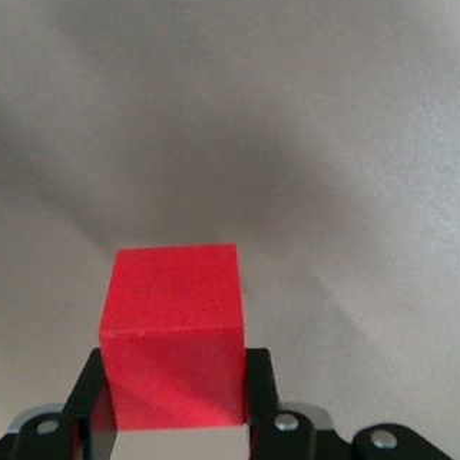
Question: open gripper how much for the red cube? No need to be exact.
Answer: Around 3 cm across.

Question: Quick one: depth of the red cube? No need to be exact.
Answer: Depth: 13 cm.

